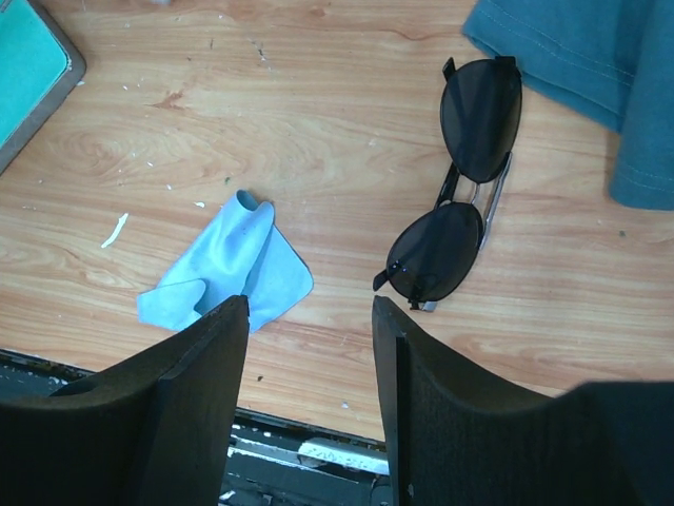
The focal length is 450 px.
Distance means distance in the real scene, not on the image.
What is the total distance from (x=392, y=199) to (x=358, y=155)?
34 millimetres

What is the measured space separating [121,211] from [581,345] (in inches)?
12.12

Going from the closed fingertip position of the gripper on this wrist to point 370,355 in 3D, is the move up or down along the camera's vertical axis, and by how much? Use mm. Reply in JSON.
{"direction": "down", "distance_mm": 46}

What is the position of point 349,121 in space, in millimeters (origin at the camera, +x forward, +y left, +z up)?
(273, -7, 79)

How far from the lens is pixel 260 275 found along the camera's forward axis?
11.67 inches

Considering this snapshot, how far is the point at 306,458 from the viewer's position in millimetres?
308

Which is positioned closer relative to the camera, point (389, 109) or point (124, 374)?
point (124, 374)

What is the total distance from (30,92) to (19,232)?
0.343ft

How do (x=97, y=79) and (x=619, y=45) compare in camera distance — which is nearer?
(x=619, y=45)

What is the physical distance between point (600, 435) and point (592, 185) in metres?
0.25

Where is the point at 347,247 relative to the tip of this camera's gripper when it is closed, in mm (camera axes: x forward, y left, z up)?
(133, -16, 22)

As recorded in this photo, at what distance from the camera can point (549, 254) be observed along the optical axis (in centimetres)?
25.7

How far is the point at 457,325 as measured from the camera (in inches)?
10.75

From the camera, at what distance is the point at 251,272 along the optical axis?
0.970ft

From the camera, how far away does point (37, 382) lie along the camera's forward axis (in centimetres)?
35.3

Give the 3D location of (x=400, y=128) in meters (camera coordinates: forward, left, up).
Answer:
(0.266, -0.037, 0.073)

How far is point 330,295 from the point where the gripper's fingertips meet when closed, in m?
0.14

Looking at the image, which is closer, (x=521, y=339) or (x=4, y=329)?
(x=521, y=339)

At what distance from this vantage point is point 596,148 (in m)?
0.24

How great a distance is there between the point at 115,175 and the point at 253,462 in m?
0.22

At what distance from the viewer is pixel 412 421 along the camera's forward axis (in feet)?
0.27

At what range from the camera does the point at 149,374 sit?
0.08m

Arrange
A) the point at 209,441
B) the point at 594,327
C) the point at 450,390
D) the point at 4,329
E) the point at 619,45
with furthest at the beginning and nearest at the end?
the point at 4,329, the point at 594,327, the point at 619,45, the point at 209,441, the point at 450,390

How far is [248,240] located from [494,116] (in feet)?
0.54

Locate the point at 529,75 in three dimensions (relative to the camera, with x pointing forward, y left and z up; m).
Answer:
(0.243, -0.103, 0.095)

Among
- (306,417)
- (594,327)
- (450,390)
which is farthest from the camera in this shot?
(306,417)

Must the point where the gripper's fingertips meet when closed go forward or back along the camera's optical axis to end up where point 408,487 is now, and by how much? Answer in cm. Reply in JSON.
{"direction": "back", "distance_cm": 6.2}
